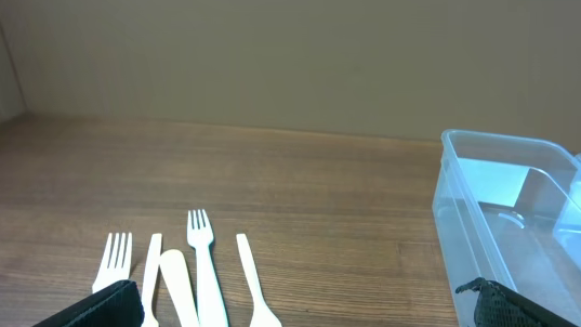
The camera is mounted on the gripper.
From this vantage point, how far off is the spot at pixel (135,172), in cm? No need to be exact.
48 centimeters.
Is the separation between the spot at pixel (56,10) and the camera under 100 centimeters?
Yes.
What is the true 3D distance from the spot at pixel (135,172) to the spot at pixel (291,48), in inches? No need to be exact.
12 inches.
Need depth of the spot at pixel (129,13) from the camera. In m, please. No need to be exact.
0.56 meters.
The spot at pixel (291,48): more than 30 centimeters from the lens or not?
Yes.
